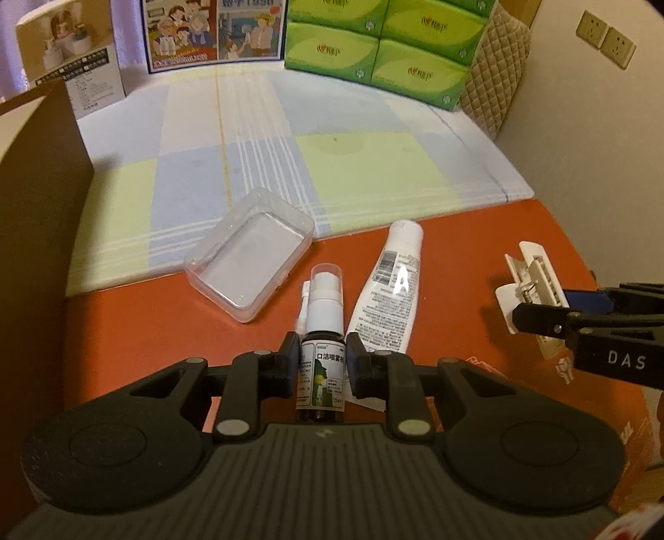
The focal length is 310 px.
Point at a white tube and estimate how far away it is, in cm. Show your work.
Location: (384, 314)
Edges: (368, 280), (417, 294)
Apparent span = √((417 − 368)² + (294 − 280)²) = 51 px
Actual span ≈ 3.7 cm
Depth = focal length × actual span / apparent span = 310 × 3.7 / 51 = 22.5 cm
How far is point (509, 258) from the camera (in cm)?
20.5
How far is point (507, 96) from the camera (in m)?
0.651
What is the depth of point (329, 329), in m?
0.148
